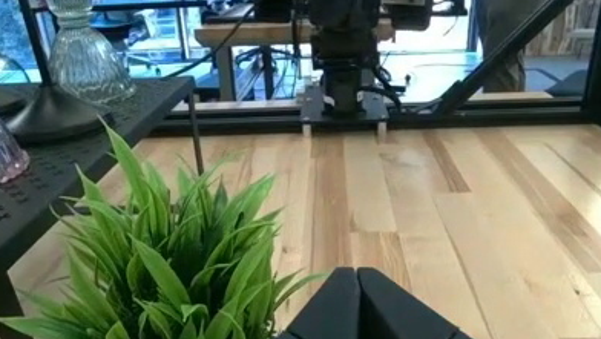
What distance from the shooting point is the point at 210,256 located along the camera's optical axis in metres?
0.205

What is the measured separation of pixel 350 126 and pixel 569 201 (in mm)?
327

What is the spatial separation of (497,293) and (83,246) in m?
0.301

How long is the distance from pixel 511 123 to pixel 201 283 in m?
0.665

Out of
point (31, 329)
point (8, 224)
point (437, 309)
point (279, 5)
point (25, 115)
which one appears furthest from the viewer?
point (279, 5)

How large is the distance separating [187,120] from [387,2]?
365mm

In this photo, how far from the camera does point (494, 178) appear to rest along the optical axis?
570 millimetres

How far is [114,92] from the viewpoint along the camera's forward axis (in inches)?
16.25

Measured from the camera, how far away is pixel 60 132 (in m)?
0.319

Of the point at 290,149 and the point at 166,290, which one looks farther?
the point at 290,149

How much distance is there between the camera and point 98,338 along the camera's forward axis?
0.624 ft

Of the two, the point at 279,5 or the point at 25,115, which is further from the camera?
the point at 279,5

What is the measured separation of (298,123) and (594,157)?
1.325 feet

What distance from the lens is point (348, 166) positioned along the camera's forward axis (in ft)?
2.035

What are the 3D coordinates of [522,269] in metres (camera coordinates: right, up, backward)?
(0.184, -0.083, -0.402)

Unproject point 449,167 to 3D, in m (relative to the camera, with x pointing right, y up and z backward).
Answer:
(0.183, 0.001, -0.606)

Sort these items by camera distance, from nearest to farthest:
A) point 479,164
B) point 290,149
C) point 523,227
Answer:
point 523,227, point 479,164, point 290,149

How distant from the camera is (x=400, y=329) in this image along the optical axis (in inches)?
2.89

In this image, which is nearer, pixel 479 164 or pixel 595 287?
pixel 595 287

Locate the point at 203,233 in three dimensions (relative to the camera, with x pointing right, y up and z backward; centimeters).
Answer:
(-4.3, -2.9, -22.0)

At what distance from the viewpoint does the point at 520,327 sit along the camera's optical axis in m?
0.337

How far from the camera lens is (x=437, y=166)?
607 millimetres

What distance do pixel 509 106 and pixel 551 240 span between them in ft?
1.269
